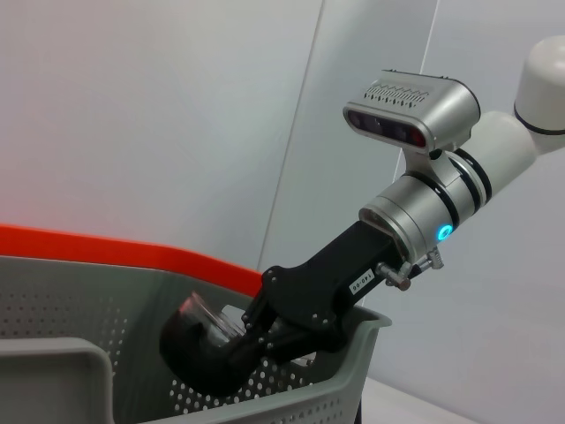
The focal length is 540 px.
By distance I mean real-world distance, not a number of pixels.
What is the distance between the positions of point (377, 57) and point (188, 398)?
0.593m

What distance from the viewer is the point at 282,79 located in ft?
2.187

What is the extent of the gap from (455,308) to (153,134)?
0.618 m

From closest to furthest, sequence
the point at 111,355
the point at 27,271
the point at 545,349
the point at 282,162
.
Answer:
the point at 27,271
the point at 111,355
the point at 282,162
the point at 545,349

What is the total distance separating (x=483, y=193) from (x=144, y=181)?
309 mm

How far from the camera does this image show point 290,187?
72.7 centimetres

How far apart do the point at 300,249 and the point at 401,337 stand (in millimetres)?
307

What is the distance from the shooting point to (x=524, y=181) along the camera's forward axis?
872 millimetres

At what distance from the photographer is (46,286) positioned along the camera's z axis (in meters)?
0.437

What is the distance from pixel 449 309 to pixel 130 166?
62.7 centimetres

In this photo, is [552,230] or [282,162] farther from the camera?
[552,230]

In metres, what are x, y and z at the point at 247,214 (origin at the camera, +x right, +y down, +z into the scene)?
(-0.036, -0.002, 0.663)

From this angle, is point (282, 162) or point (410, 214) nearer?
point (410, 214)

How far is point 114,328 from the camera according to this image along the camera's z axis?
0.493 metres

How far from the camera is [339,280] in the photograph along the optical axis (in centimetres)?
37.8

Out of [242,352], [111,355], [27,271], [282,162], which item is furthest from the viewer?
[282,162]

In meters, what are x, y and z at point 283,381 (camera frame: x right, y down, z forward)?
(0.006, 0.140, 0.458)

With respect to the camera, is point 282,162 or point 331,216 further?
point 331,216

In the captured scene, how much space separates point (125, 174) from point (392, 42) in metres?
0.552

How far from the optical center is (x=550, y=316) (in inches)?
32.69

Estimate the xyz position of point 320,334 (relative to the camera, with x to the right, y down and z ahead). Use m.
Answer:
(0.030, 0.080, 0.365)

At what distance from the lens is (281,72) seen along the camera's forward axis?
0.663 m

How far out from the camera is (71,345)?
0.172m
